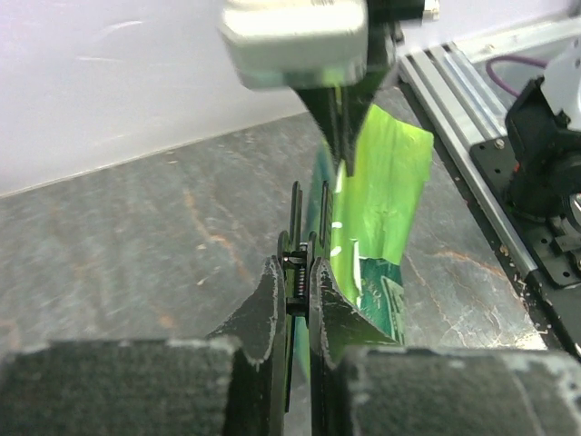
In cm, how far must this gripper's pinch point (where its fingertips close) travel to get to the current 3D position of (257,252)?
32.5

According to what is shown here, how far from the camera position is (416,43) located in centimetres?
60.0

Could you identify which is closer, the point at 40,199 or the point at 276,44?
the point at 276,44

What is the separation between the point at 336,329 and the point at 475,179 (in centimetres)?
44.7

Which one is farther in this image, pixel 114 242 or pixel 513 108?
pixel 114 242

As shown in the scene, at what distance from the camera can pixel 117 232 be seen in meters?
0.528

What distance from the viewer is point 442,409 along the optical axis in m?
0.030

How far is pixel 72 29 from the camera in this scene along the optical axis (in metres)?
0.487

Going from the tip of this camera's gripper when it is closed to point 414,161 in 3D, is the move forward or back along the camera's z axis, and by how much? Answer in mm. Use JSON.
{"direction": "forward", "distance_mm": 162}

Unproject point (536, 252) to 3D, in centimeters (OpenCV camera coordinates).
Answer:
(25.7, 3.6, 39.6)

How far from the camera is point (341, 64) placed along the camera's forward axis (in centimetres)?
11.4

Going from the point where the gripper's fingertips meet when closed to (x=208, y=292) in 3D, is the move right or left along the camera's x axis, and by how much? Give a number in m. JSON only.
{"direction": "left", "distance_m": 0.098}

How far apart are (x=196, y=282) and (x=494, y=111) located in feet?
1.463

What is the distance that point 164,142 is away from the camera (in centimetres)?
62.1

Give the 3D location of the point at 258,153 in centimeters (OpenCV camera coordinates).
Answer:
(-4.5, -9.2, 55.8)

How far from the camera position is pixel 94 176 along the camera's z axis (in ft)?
1.950

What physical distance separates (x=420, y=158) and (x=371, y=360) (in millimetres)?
305

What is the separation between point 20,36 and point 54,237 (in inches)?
9.96

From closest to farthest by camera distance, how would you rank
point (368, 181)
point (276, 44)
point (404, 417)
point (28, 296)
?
point (404, 417) → point (276, 44) → point (368, 181) → point (28, 296)

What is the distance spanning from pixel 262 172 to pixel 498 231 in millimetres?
303

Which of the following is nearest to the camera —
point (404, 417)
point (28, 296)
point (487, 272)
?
point (404, 417)

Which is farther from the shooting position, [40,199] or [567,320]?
[40,199]

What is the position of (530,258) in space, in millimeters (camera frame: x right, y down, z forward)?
(254, 43, 402)

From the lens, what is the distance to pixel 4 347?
0.465m

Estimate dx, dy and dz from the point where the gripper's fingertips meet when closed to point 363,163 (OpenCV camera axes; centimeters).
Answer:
(5.1, -5.9, 14.4)

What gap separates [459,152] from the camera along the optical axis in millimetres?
494

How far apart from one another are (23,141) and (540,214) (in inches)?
27.61
